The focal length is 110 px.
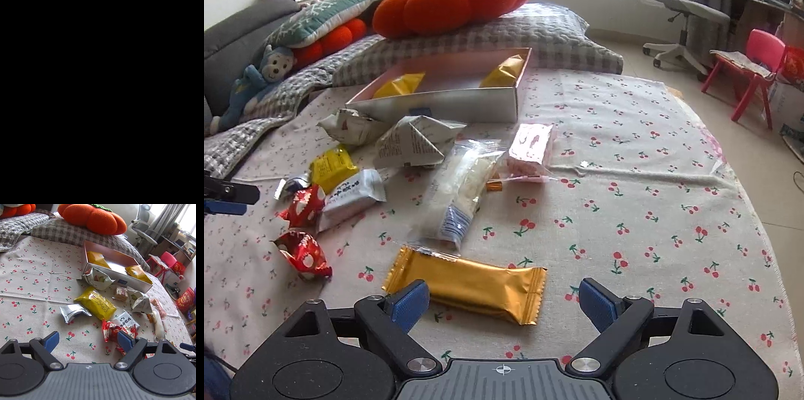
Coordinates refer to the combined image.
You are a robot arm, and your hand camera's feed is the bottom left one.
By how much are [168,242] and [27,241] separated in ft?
8.190

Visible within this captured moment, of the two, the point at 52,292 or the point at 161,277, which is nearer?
the point at 52,292

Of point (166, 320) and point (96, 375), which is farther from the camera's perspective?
point (166, 320)

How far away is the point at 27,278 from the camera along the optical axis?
222 millimetres

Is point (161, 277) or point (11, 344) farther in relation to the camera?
point (161, 277)

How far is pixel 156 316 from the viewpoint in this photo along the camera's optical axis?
28.6 cm

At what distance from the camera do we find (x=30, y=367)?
48 millimetres

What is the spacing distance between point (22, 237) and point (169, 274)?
1.827 m

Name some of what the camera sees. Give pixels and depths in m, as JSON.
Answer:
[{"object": "open box", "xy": [132, 281], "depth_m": 0.338}, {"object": "orange pumpkin cushion", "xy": [93, 217], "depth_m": 0.358}, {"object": "silver pack", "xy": [72, 311], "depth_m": 0.199}, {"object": "yellow pack", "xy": [97, 302], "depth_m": 0.231}]

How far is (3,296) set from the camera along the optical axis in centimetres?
16.7

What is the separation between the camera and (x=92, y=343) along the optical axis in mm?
192

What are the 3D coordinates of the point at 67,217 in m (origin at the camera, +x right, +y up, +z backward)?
(-0.119, 0.360, -0.362)

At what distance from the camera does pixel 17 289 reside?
19.3 centimetres

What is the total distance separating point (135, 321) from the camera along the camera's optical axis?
25.2 cm

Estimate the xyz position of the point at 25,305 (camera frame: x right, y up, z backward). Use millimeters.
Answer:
(-137, -5, -181)

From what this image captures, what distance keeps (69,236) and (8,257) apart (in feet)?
0.834

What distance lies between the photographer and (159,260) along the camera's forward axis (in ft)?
4.698

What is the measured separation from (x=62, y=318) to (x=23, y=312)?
76 mm
